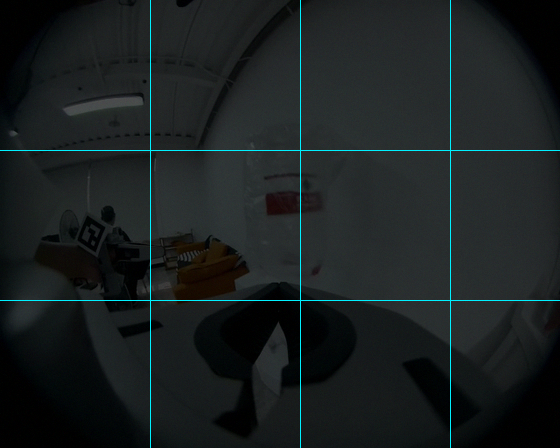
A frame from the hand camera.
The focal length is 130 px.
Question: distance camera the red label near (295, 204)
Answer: ~31.7 centimetres

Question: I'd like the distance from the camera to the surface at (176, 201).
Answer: ~234.6 centimetres

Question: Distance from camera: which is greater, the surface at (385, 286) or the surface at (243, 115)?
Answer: the surface at (243, 115)

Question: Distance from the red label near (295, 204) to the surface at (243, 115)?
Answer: ~115.6 centimetres

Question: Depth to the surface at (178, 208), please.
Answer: ~237.1 centimetres

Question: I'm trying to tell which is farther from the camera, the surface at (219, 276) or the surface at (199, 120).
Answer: the surface at (199, 120)

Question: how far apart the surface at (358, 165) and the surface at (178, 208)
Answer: ~315.1 centimetres

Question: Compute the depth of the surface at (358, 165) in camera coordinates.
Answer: ~38.1 centimetres

